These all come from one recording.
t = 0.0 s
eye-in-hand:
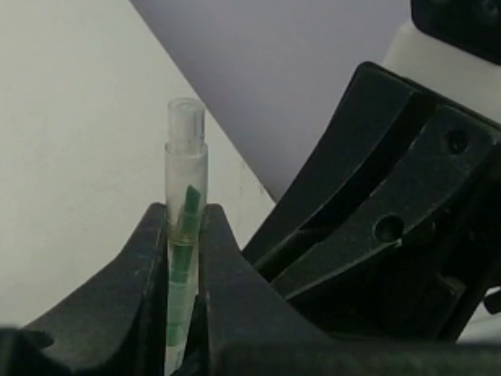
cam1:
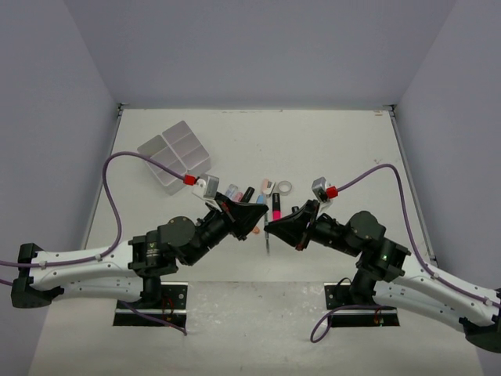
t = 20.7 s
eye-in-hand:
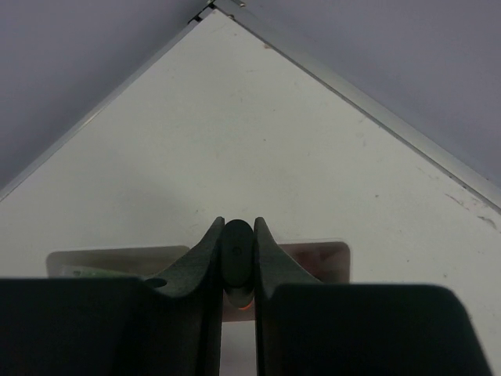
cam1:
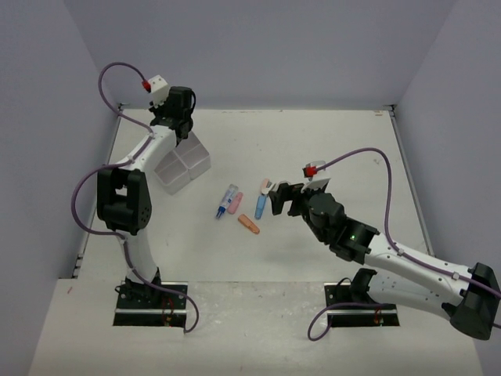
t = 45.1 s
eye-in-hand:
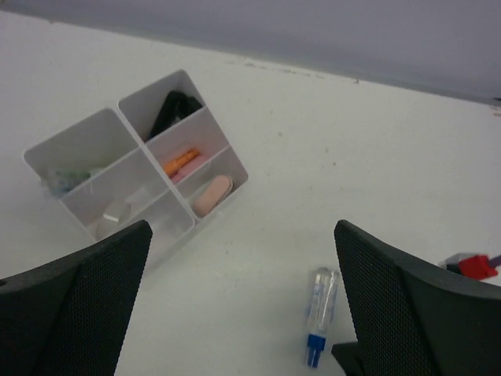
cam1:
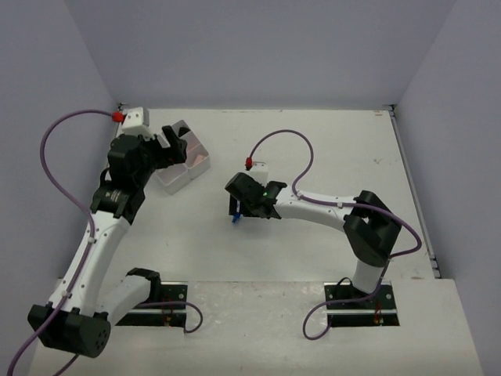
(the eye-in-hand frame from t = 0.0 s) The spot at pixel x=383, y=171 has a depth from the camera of 208 mm.
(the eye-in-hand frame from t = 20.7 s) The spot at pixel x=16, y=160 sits 352 mm from the camera.
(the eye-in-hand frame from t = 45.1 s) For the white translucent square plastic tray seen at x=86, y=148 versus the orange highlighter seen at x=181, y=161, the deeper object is the orange highlighter.
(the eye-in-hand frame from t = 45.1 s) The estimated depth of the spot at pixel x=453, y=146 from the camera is 648 mm.
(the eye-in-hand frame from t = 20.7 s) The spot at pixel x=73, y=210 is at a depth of 329 mm.
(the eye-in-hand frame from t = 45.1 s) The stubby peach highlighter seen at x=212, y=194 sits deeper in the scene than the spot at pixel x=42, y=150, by 113 mm.
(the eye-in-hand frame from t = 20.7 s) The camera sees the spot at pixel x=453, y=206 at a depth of 336 mm.
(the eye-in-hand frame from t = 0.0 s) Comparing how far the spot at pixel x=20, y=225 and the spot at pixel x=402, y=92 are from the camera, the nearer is the spot at pixel x=402, y=92.
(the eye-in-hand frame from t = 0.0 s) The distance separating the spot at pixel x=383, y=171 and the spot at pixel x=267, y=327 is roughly 132 mm.
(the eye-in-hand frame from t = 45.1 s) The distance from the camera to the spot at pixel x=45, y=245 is 372 mm.
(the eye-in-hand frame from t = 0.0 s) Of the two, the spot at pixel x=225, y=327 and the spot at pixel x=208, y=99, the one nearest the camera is the spot at pixel x=225, y=327.
